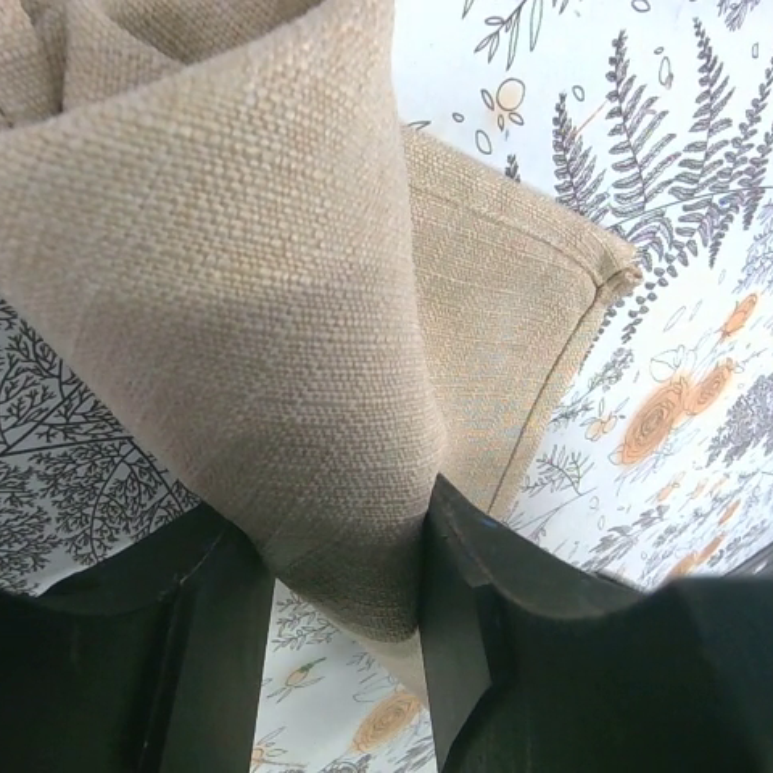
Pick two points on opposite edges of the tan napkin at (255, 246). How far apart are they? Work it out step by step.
Real size ≈ 6.1 cm
Edges: (104, 399), (393, 108)
Apparent size = sqrt((393 - 104)^2 + (399 - 108)^2) = 410 px
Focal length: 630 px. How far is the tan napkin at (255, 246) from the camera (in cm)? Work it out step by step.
Distance from the camera = focal length * real size / apparent size = 630 * 6.1 / 410 = 9.4 cm
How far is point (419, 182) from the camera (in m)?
0.130
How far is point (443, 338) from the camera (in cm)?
16.0
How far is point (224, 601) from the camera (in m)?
0.087
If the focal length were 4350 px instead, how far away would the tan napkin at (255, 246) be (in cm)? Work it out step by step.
Distance from the camera = focal length * real size / apparent size = 4350 * 6.1 / 410 = 64.7 cm
